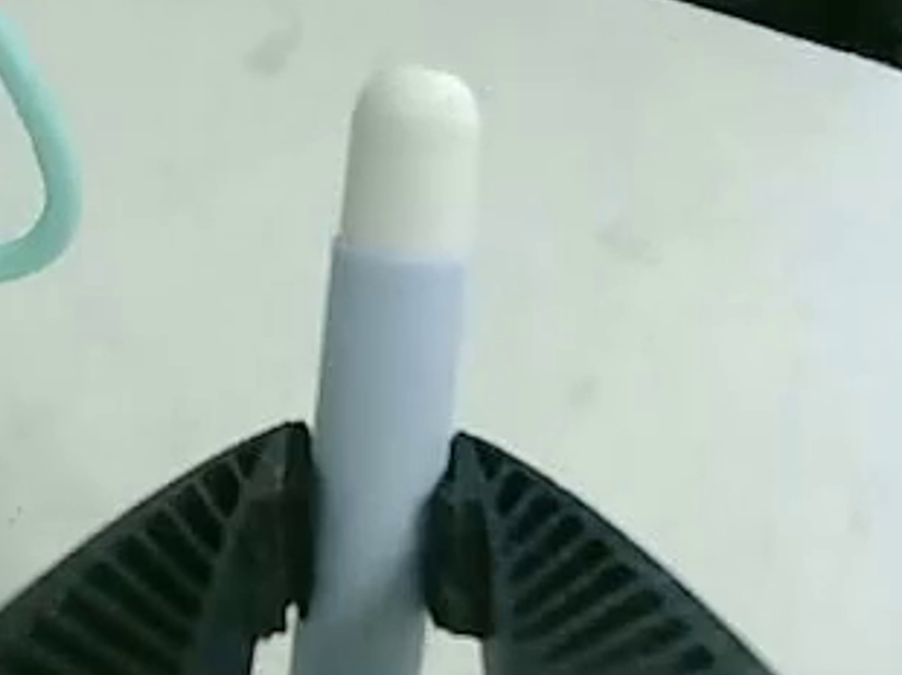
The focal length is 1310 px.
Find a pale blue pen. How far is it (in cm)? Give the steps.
Location: (376, 336)
Opposite edges: (314, 504), (424, 516)
Apparent span = √((424 − 314)² + (516 − 504)²) = 111 px
Actual span ≈ 1.1 cm
Depth = focal length × actual span / apparent span = 1310 × 1.1 / 111 = 13.0 cm
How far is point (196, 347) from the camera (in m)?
0.30
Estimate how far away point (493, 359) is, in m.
0.32
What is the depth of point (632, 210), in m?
0.37
